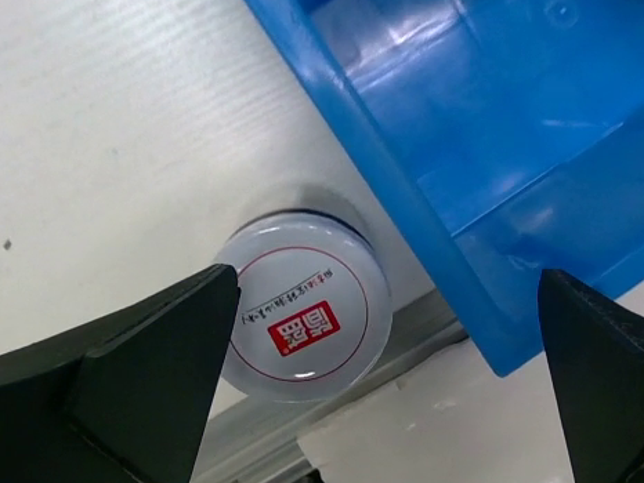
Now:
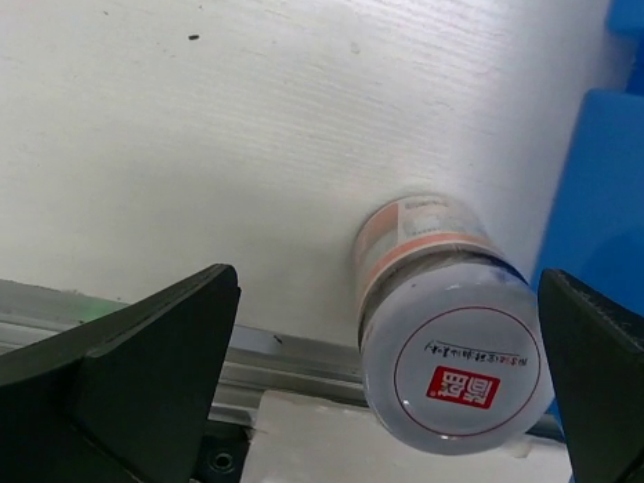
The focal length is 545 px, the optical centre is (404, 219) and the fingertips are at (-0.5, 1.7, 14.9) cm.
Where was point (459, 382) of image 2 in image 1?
[296, 327]
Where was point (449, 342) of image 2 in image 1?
[257, 305]
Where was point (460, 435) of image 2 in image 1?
[339, 366]
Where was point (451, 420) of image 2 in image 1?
[321, 359]
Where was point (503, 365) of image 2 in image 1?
[315, 287]
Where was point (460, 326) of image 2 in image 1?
[252, 287]
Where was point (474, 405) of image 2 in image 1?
[326, 334]
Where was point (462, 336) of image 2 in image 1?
[261, 292]
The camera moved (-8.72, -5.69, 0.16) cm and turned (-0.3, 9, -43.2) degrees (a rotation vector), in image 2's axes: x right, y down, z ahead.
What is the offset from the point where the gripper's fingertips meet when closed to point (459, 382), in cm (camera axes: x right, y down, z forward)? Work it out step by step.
Match in image 1: (296, 327)
Lens distortion: small
Corrected for the turn = (296, 327) rotated by (0.3, -9, 43.2) degrees = (164, 189)
Parallax in x = 164 − 459 = -295 px
Pixels from centre = 164 − 404 = -240 px
Depth = (focal length × move right − pixels from centre × move ahead) / parallax = (545 × (-8.72) − (-240) × 0.16) / (-295) = (-4752.4 − (-38.4)) / (-295) = -4714 / (-295) = 16.0 cm
Right of the camera = (x − centre x) × depth / focal length = (459 − 404) × 16.0 / 545 = 1.6 cm
Down from the camera = (y − centre y) × depth / focal length = (382 − 219) × 16.0 / 545 = 4.8 cm
Offset = (right, down, depth) − fingertips = (1.6, 4.8, 16.0) − (-0.5, 1.7, 14.9) = (2.1, 3.1, 1.1) cm
Between the fingers? no
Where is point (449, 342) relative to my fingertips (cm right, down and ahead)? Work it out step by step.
Match in image 1: (257, 305)
Lens distortion: small
Corrected for the turn = (257, 305) rotated by (0.3, -9, 43.2) degrees = (148, 144)
Parallax in x = 148 − 449 = -301 px
Pixels from centre = 148 − 404 = -256 px
Depth = (focal length × move right − pixels from centre × move ahead) / parallax = (545 × (-8.72) − (-256) × 0.16) / (-301) = (-4752.4 − (-40.96)) / (-301) = -4711.44 / (-301) = 15.7 cm
Right of the camera = (x − centre x) × depth / focal length = (449 − 404) × 15.7 / 545 = 1.3 cm
Down from the camera = (y − centre y) × depth / focal length = (342 − 219) × 15.7 / 545 = 3.5 cm
Offset = (right, down, depth) − fingertips = (1.3, 3.5, 15.7) − (-0.5, 1.7, 14.9) = (1.8, 1.8, 0.8) cm
Between the fingers? maybe
